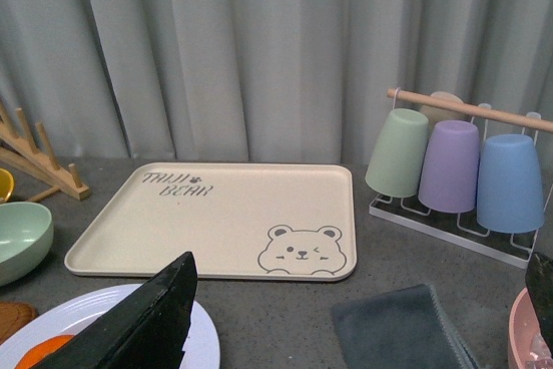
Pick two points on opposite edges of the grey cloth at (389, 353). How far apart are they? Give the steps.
Actual size ~ 12.1 cm
Edges: (347, 364), (459, 336)
Size in pixels = sqrt((459 - 347)**2 + (364 - 336)**2) = 115 px
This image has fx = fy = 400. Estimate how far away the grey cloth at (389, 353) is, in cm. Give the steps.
Distance from the camera = focal length * actual size / size in pixels = 400 * 12.1 / 115 = 42.1 cm
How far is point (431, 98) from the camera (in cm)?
56.4
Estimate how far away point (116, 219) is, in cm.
60.7
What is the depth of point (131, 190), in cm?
67.5
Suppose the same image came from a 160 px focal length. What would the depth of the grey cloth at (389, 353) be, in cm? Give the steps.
Distance from the camera = focal length * actual size / size in pixels = 160 * 12.1 / 115 = 16.8 cm
